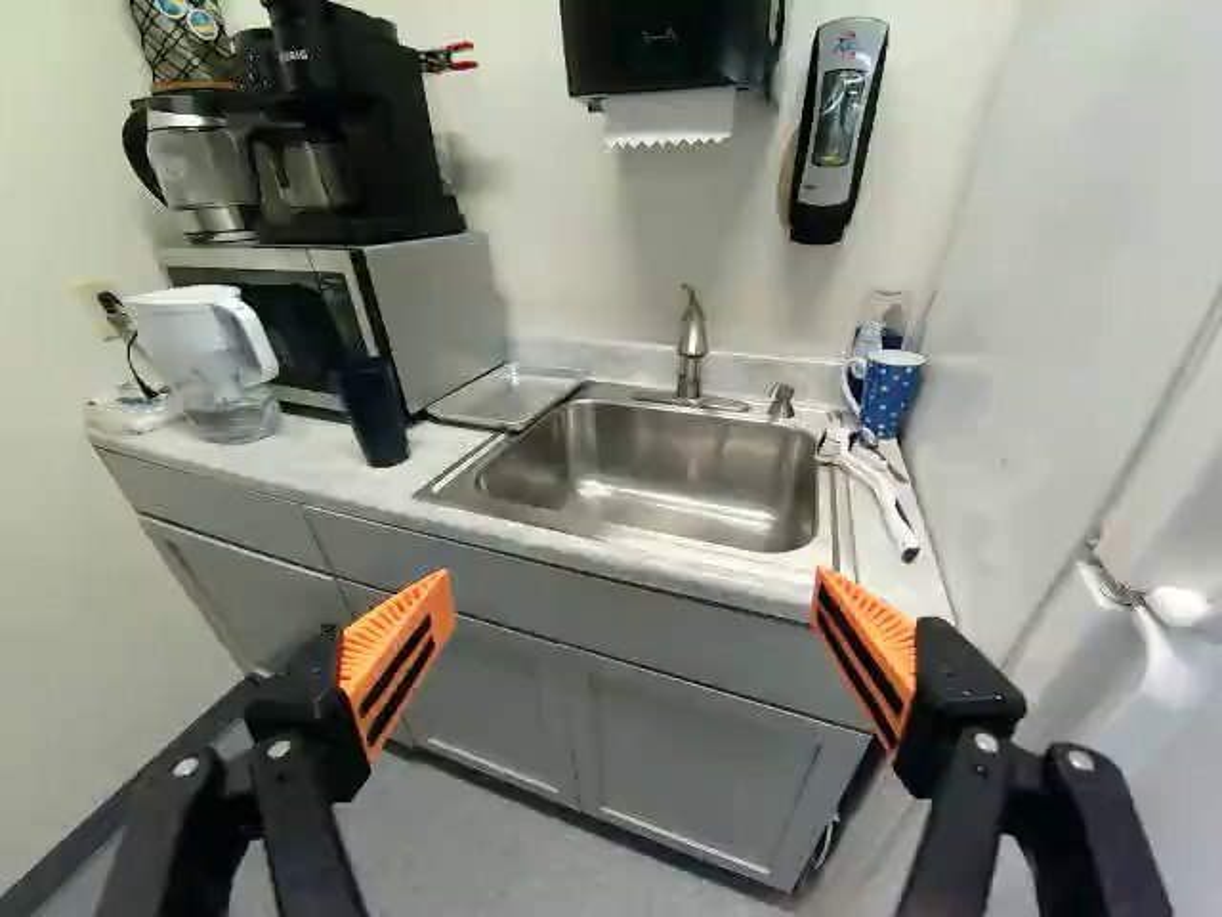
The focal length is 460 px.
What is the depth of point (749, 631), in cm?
54.6
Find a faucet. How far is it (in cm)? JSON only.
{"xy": [694, 339], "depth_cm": 91.2}
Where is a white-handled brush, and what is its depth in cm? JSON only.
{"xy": [833, 444], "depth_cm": 76.5}
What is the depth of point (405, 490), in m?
0.700
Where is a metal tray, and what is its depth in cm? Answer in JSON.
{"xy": [506, 400], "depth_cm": 95.3}
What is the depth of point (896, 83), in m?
0.679
